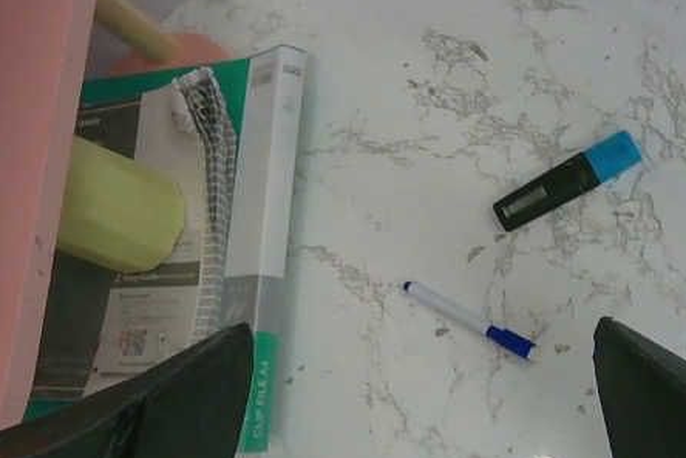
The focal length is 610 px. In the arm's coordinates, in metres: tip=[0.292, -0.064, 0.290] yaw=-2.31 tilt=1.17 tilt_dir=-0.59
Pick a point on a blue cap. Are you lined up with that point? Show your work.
Blue cap: at (510, 341)
Going straight down, the gripper lands at: (565, 391)
Gap right in the image ≈ -0.033 m
Gap up in the image ≈ 0.033 m
Image right, in the arm's axes = (cos(yaw), sin(yaw)) = (cos(-2.31), sin(-2.31)) = (-0.674, -0.739)
Image up, in the arm's axes = (-sin(yaw), cos(yaw)) = (0.739, -0.674)
Move = gap right × image right + gap up × image up = -0.033 × (-0.674, -0.739) + 0.033 × (0.739, -0.674) = (0.047, 0.002) m
Target = tip + move = (0.292, -0.064) + (0.047, 0.002) = (0.339, -0.062) m
Distance to move = √(0.047² + 0.002²) = 0.047 m
Lined up (within 0.02 m)? 0.047 ≥ 0.02, so no
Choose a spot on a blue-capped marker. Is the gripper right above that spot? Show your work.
Blue-capped marker: at (570, 181)
Going straight down, the gripper lands at: (565, 391)
Gap right in the image ≈ 0.014 m
Gap up in the image ≈ 0.140 m
Image right, in the arm's axes = (cos(yaw), sin(yaw)) = (cos(-2.31), sin(-2.31)) = (-0.674, -0.739)
Image up, in the arm's axes = (-sin(yaw), cos(yaw)) = (0.739, -0.674)
Move = gap right × image right + gap up × image up = 0.014 × (-0.674, -0.739) + 0.140 × (0.739, -0.674) = (0.094, -0.105) m
Target = tip + move = (0.292, -0.064) + (0.094, -0.105) = (0.386, -0.169) m
Distance to move = √(0.094² + (-0.105)²) = 0.141 m
Lined up (within 0.02 m)? 0.141 ≥ 0.02, so no
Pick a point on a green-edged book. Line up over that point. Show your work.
Green-edged book: at (187, 240)
Going straight down, the gripper lands at: (565, 391)
Gap right in the image ≈ -0.269 m
Gap up in the image ≈ 0.114 m
Image right, in the arm's axes = (cos(yaw), sin(yaw)) = (cos(-2.31), sin(-2.31)) = (-0.674, -0.739)
Image up, in the arm's axes = (-sin(yaw), cos(yaw)) = (0.739, -0.674)
Move = gap right × image right + gap up × image up = -0.269 × (-0.674, -0.739) + 0.114 × (0.739, -0.674) = (0.266, 0.122) m
Target = tip + move = (0.292, -0.064) + (0.266, 0.122) = (0.558, 0.058) m
Distance to move = √(0.266² + 0.122²) = 0.293 m
Lined up to begin with (within 0.02 m)? 0.293 ≥ 0.02, so no
